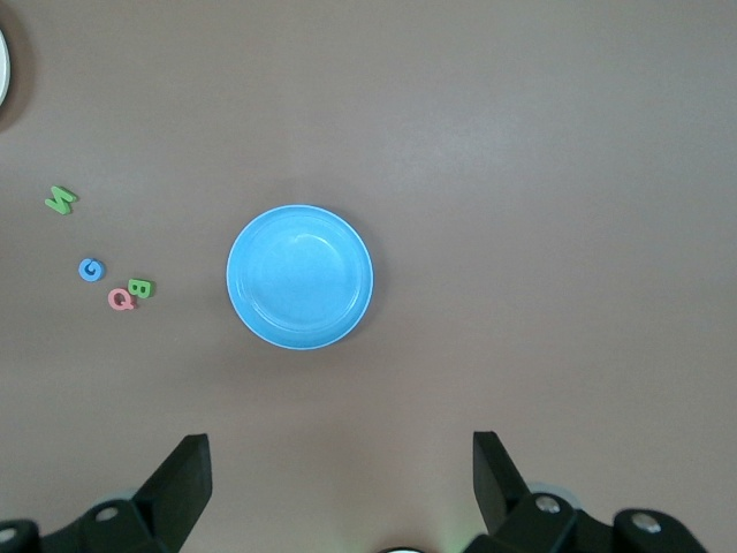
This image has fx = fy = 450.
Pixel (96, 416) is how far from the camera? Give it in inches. 26.3 in
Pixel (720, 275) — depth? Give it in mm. 608 mm
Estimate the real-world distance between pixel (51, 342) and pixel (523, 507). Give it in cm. 74.7 cm
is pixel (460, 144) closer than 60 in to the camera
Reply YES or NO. YES
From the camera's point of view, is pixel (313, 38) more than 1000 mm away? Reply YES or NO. NO
